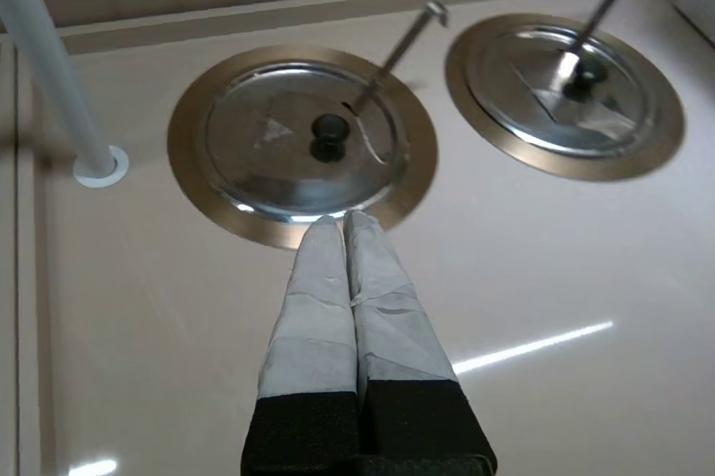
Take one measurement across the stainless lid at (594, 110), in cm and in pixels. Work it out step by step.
Physical span ~ 30.3 cm
Edge pixels: (450, 50), (678, 145)
Apparent span = sqrt((678 - 450)**2 + (145 - 50)**2) = 247 px
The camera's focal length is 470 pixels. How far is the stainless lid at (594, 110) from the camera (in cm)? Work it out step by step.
Distance = focal length * physical span / apparent span = 470 * 30.3 / 247 = 57.7 cm
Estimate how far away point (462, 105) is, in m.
0.579
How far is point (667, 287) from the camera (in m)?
0.466
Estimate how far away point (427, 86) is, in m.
0.596
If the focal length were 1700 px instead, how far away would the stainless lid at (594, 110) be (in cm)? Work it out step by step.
Distance = focal length * physical span / apparent span = 1700 * 30.3 / 247 = 208.5 cm
